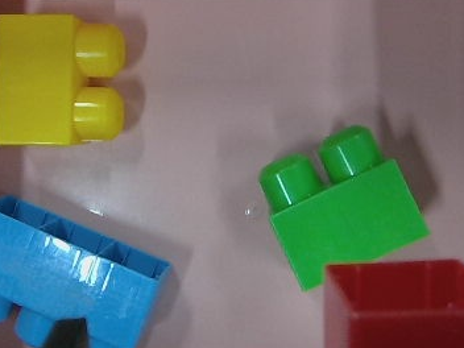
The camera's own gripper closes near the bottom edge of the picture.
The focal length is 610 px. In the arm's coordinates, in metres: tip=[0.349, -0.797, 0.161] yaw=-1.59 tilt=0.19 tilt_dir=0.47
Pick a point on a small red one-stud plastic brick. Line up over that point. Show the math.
Small red one-stud plastic brick: pixel (422, 338)
Where the gripper would land: (279, 245)
Gap right in the picture ≈ 0.032 m
Gap up in the picture ≈ 0.009 m (as if seen from straight overhead; perspective puts the point's pixel below the landing spot)
Picture right, in the arm's axes = (cos(yaw), sin(yaw)) = (cos(-1.59), sin(-1.59)) = (-0.019, -1.000)
Picture up, in the arm's axes = (-sin(yaw), cos(yaw)) = (1.000, -0.019)
Move = gap right × picture right + gap up × picture up = 0.032 × (-0.019, -1.000) + 0.009 × (1.000, -0.019) = (0.008, -0.032) m
Target = tip + move = (0.349, -0.797) + (0.008, -0.032) = (0.357, -0.829) m
Distance to move = √(0.008² + (-0.032)²) = 0.033 m
Lined up before the move (within 0.02 m)? 0.033 ≥ 0.02, so no
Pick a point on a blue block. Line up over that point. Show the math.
Blue block: pixel (27, 259)
Where the gripper would land: (279, 245)
Gap right in the picture ≈ -0.118 m
Gap up in the picture ≈ -0.001 m
Picture right, in the arm's axes = (cos(yaw), sin(yaw)) = (cos(-1.59), sin(-1.59)) = (-0.019, -1.000)
Picture up, in the arm's axes = (-sin(yaw), cos(yaw)) = (1.000, -0.019)
Move = gap right × picture right + gap up × picture up = -0.118 × (-0.019, -1.000) + (-0.001) × (1.000, -0.019) = (0.001, 0.118) m
Target = tip + move = (0.349, -0.797) + (0.001, 0.118) = (0.350, -0.679) m
Distance to move = √(0.001² + 0.118²) = 0.118 m
Lined up before the move (within 0.02 m)? 0.118 ≥ 0.02, so no
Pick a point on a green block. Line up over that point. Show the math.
Green block: pixel (357, 219)
Where the gripper would land: (279, 245)
Gap right in the picture ≈ 0.036 m
Gap up in the picture ≈ 0.017 m
Picture right, in the arm's axes = (cos(yaw), sin(yaw)) = (cos(-1.59), sin(-1.59)) = (-0.019, -1.000)
Picture up, in the arm's axes = (-sin(yaw), cos(yaw)) = (1.000, -0.019)
Move = gap right × picture right + gap up × picture up = 0.036 × (-0.019, -1.000) + 0.017 × (1.000, -0.019) = (0.016, -0.036) m
Target = tip + move = (0.349, -0.797) + (0.016, -0.036) = (0.365, -0.833) m
Distance to move = √(0.016² + (-0.036)²) = 0.039 m
Lined up before the move (within 0.02 m)? 0.039 ≥ 0.02, so no
